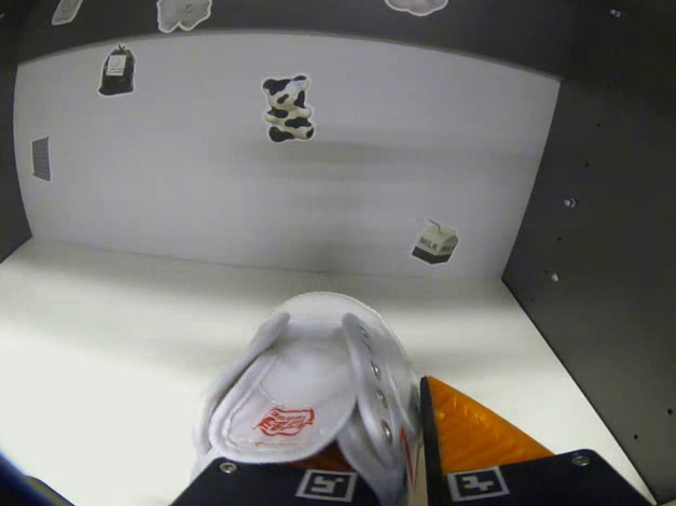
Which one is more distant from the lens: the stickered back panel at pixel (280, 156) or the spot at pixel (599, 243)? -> stickered back panel at pixel (280, 156)
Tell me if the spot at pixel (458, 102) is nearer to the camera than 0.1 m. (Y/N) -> N
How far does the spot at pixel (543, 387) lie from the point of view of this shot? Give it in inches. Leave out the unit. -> 7.3
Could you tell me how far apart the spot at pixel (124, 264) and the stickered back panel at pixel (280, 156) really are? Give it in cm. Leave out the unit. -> 19.3
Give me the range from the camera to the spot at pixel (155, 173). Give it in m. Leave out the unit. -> 0.245
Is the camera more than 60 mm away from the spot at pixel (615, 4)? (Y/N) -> Y
